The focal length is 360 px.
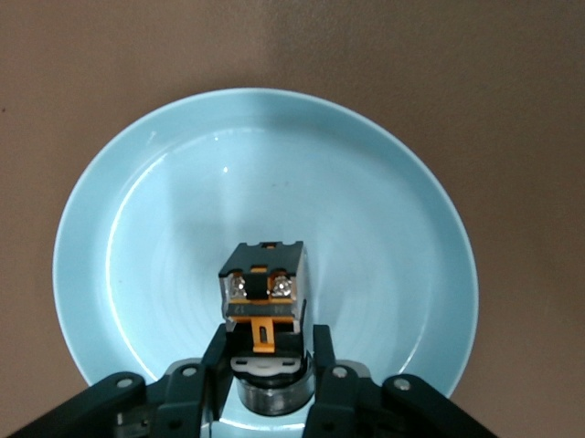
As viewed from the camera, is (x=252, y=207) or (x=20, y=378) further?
(x=20, y=378)

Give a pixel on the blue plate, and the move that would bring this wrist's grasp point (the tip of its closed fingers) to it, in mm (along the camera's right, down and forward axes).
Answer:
(164, 229), offset (-51, -59, 1)

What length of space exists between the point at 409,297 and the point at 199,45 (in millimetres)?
144

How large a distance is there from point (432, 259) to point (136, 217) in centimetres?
13.5

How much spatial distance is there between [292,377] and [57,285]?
0.113 m

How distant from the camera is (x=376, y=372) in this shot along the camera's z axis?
6.83 inches

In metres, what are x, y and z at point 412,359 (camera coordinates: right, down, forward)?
(0.056, 0.065, 0.167)

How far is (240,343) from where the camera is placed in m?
0.136

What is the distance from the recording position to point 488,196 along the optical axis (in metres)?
0.154

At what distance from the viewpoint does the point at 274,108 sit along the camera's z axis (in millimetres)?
139

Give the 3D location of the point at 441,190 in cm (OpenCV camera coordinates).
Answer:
(5.6, -1.3, 13.7)

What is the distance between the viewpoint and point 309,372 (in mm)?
141

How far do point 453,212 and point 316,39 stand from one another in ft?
0.293

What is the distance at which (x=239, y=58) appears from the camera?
149mm

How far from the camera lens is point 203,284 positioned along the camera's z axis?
0.170 metres

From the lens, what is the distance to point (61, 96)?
0.159 metres

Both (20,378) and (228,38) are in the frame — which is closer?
(228,38)

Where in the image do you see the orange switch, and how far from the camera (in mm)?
(265,290), 128 mm

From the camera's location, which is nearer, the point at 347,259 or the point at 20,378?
the point at 347,259
